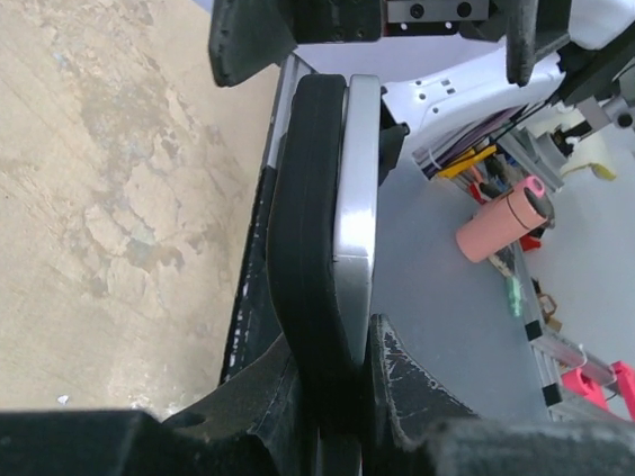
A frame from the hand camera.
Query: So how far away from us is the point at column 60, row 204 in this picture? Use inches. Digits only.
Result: 14.6
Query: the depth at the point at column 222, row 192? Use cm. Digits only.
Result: 48.8
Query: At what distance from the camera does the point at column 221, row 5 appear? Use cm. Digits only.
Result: 15.3
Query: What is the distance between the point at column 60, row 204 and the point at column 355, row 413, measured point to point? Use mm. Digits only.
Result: 335
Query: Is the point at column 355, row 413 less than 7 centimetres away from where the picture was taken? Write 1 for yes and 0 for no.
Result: 0
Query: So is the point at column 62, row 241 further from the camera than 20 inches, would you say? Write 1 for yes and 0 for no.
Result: 0
